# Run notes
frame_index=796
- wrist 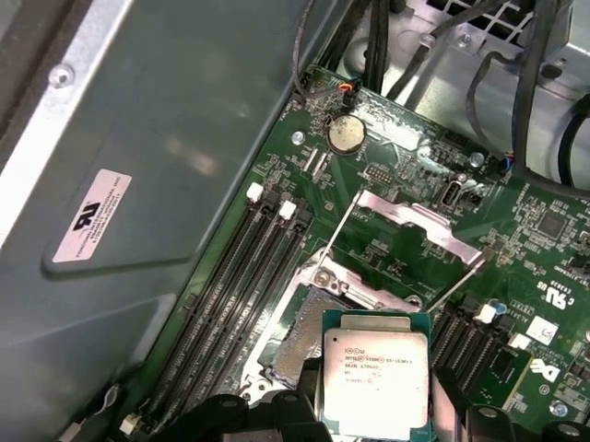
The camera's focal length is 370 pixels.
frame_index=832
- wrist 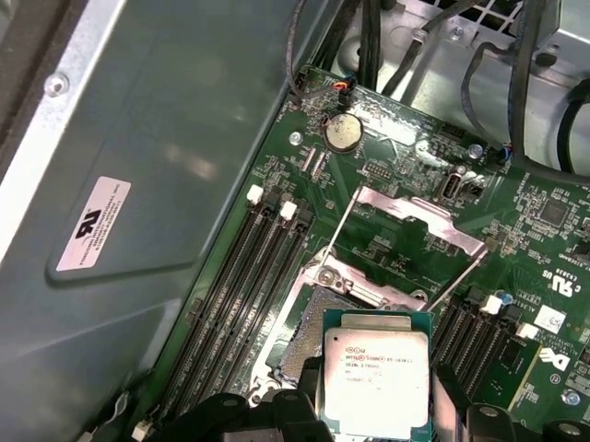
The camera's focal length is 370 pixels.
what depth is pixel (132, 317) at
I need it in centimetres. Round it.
17cm
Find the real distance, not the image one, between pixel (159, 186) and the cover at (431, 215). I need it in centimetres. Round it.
11cm
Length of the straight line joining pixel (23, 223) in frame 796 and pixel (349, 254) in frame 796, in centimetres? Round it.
16cm
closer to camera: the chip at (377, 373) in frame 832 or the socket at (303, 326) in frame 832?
The chip
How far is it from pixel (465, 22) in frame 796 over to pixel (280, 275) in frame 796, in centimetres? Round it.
18cm
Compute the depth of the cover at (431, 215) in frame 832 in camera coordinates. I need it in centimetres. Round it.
15cm
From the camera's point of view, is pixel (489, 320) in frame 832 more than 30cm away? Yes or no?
No
